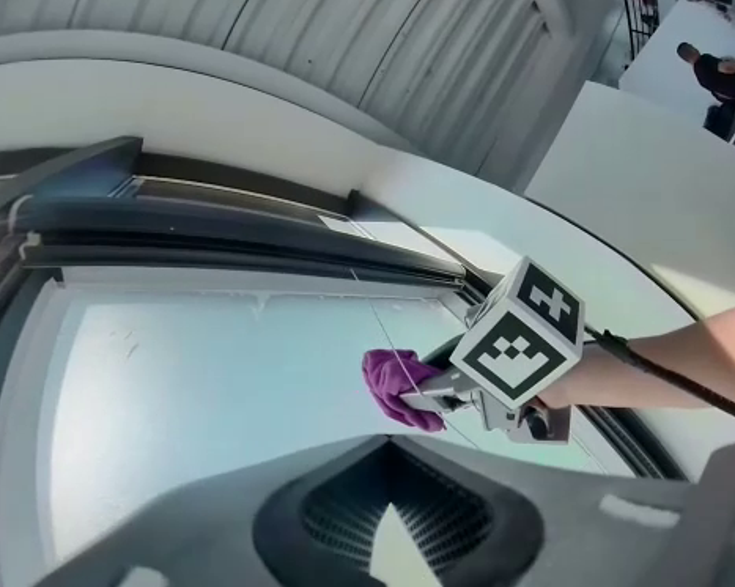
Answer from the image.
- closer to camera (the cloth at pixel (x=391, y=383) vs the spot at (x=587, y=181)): the cloth at pixel (x=391, y=383)
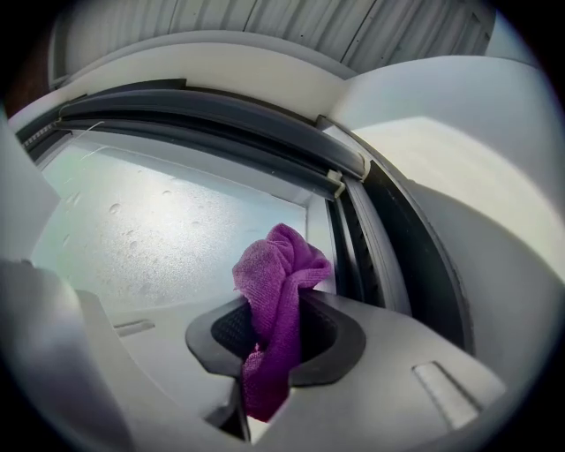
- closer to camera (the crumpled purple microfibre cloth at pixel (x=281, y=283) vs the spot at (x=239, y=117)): the crumpled purple microfibre cloth at pixel (x=281, y=283)
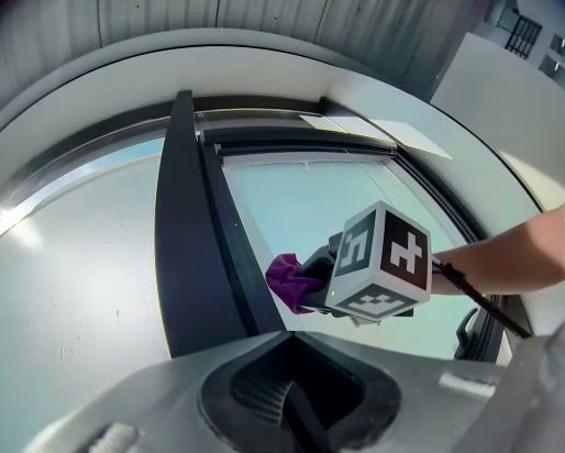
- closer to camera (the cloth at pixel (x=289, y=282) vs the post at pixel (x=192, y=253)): the post
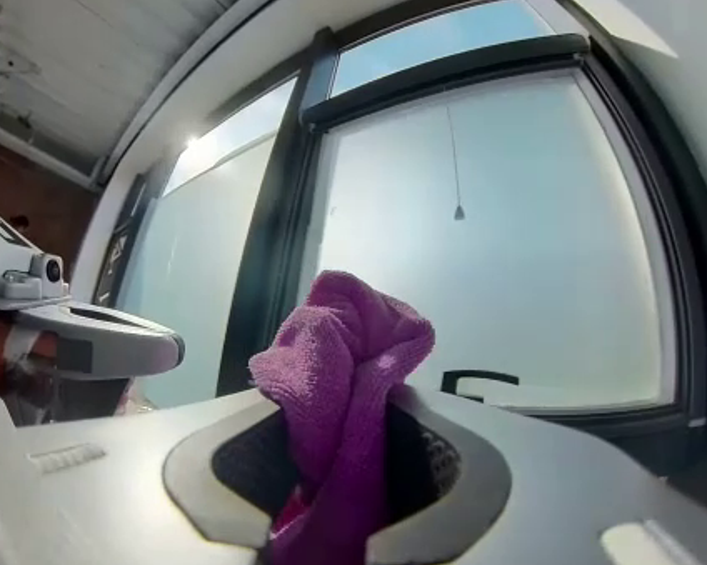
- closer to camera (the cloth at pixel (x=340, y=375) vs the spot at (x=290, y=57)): the cloth at pixel (x=340, y=375)
